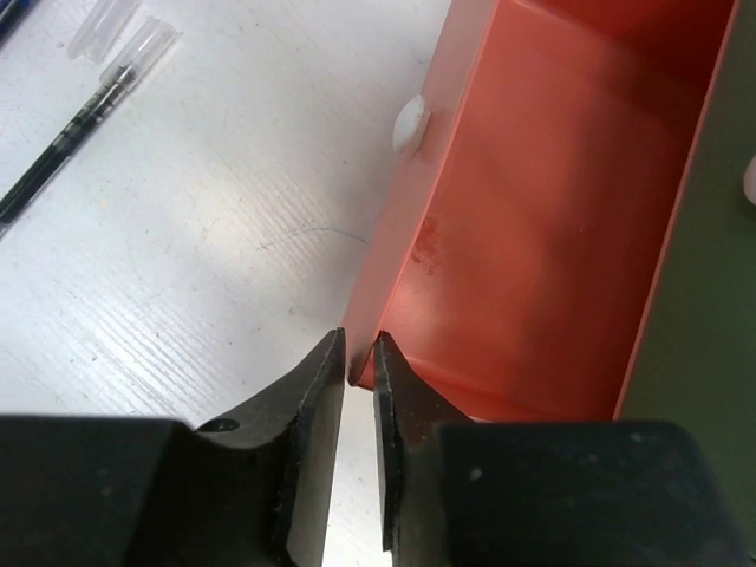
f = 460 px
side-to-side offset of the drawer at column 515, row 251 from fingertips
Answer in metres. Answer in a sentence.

The arm's lateral step to align the jaws with the drawer at column 515, row 251 is 0.070 m right.

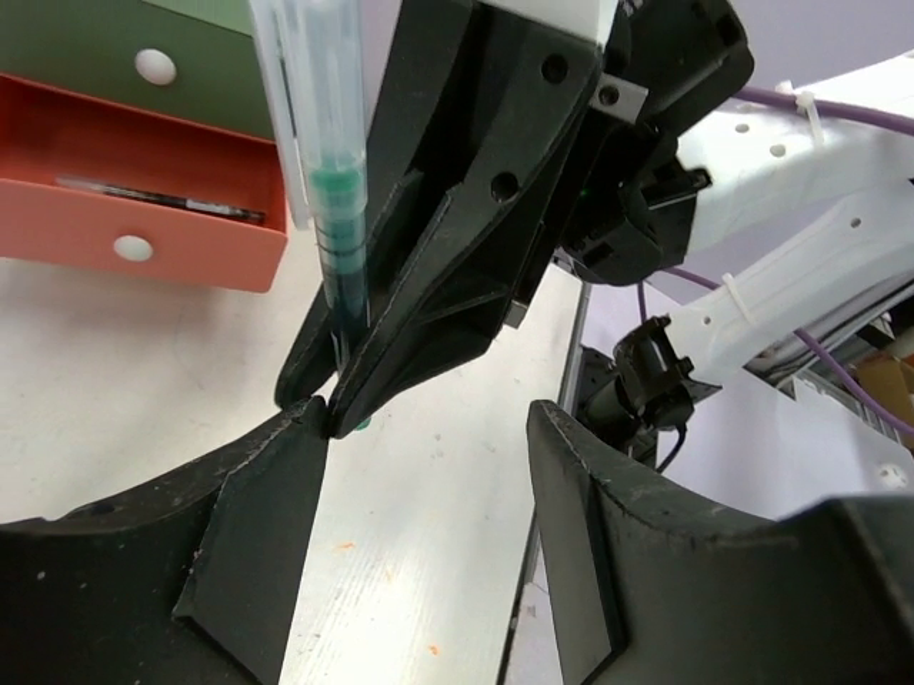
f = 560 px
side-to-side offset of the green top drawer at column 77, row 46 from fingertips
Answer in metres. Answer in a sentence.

The arm's lateral step to align the jaws with the green top drawer at column 77, row 46 is 0.215 m left.

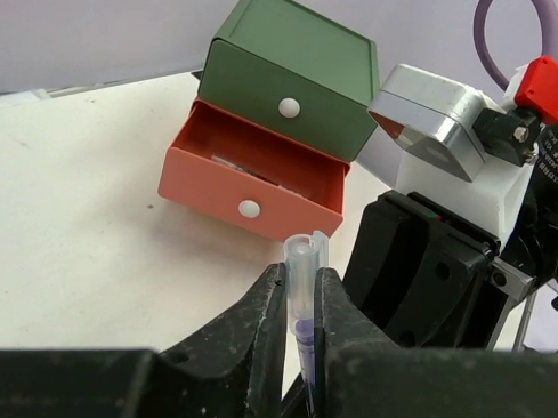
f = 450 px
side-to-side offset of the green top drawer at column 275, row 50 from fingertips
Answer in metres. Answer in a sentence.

The arm's lateral step to align the jaws with the green top drawer is 0.042 m left.

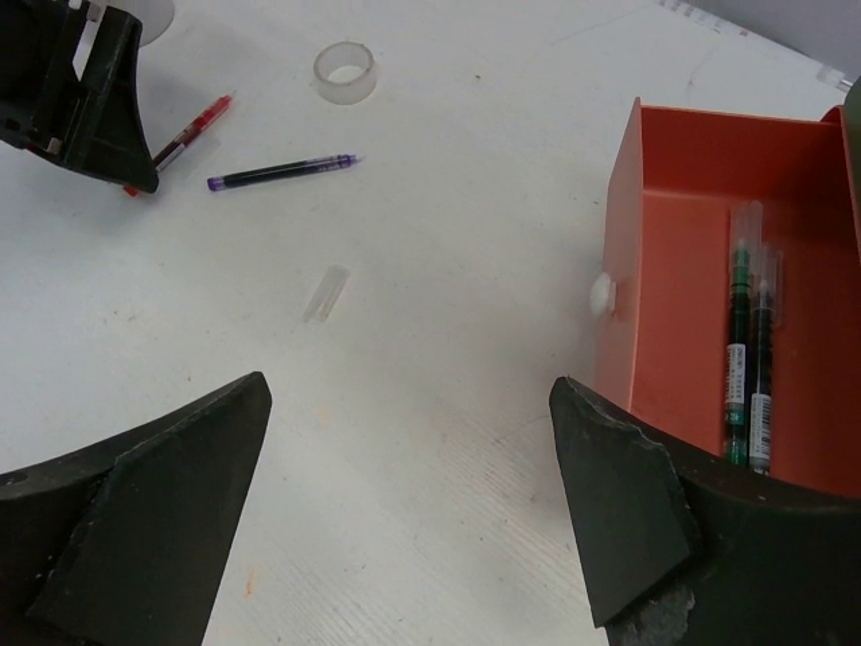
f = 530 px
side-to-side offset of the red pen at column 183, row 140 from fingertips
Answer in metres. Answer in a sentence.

The arm's lateral step to align the jaws with the red pen at column 183, row 140 is 0.195 m left.

